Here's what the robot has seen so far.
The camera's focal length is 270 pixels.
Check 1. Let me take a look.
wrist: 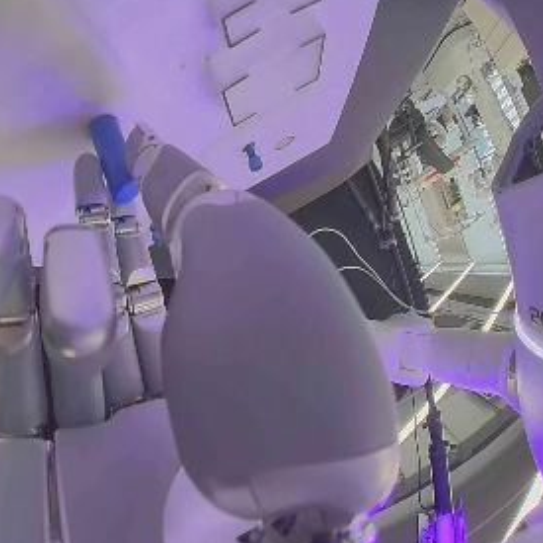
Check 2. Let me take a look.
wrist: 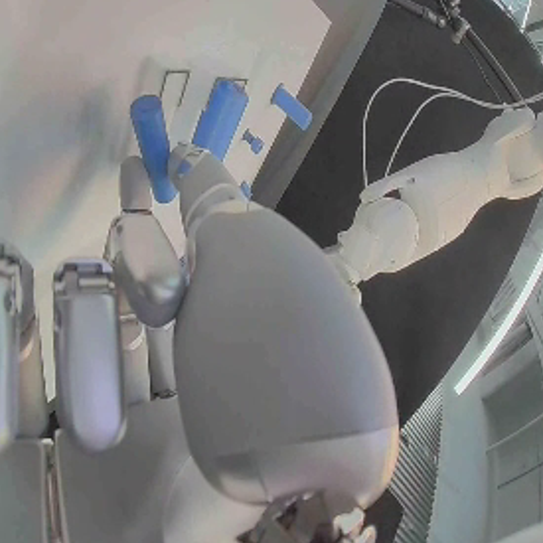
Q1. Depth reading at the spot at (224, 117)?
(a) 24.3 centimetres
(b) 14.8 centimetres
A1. (b)

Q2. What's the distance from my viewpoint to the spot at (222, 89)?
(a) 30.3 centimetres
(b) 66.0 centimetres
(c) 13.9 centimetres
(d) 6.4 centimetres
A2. (c)

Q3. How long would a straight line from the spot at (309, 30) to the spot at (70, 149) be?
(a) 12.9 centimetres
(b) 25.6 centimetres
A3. (b)

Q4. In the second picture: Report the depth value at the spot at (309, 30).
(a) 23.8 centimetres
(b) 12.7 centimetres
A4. (a)

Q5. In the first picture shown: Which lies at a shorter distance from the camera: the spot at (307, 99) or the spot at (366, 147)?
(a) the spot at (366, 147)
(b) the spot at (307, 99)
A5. (b)

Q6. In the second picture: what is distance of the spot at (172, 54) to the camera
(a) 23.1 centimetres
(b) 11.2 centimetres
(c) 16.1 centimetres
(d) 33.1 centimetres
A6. (b)

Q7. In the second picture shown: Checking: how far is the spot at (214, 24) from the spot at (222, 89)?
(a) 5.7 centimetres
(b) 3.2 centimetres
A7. (b)

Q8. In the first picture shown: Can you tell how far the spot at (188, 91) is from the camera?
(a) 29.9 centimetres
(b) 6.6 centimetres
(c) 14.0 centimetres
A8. (c)

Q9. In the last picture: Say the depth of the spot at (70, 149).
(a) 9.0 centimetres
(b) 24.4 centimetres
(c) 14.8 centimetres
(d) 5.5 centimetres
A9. (a)

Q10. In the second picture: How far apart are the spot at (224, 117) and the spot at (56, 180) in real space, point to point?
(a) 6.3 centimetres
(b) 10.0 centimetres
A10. (b)

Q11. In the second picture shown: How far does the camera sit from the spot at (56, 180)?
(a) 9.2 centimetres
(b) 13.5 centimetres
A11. (a)

